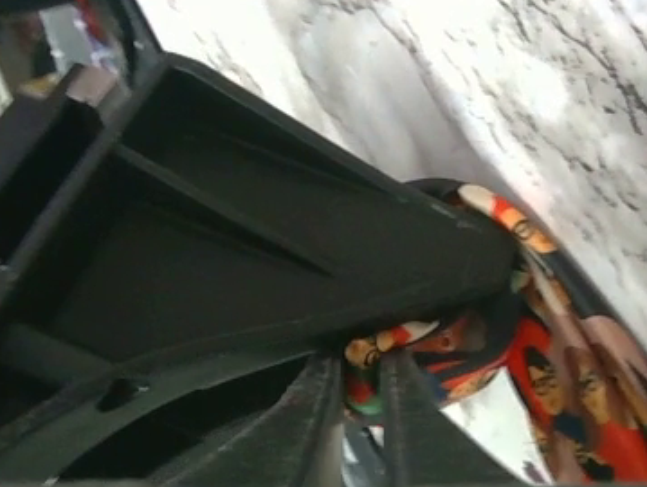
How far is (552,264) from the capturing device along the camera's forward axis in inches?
5.48

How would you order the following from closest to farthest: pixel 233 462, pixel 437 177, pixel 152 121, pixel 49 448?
pixel 233 462 < pixel 49 448 < pixel 152 121 < pixel 437 177

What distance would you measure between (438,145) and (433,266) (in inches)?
1.56

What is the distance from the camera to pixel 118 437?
0.15m

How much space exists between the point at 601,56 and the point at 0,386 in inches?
4.46

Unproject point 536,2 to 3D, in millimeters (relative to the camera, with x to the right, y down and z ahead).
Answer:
(37, -41, 119)

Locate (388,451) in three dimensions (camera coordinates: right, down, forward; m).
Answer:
(0.009, 0.027, 0.091)

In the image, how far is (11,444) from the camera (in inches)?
4.37

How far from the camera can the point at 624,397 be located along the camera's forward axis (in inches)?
5.19

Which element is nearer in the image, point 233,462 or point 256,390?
point 233,462

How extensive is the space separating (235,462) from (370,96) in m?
0.13

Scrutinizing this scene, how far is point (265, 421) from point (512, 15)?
0.08 meters

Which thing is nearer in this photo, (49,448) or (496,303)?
(49,448)

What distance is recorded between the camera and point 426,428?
96 mm

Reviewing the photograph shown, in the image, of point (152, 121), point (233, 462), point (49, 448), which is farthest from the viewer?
point (152, 121)

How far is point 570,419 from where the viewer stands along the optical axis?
0.14m

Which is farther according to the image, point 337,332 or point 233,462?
point 337,332

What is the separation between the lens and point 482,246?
14.3 centimetres

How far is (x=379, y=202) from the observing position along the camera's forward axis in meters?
0.15

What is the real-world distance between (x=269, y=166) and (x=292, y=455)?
0.07 metres

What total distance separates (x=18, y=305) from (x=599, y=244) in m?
0.10

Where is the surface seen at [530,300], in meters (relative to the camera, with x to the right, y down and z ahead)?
(0.044, 0.012, 0.146)

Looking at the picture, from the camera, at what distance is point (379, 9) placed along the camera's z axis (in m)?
0.17
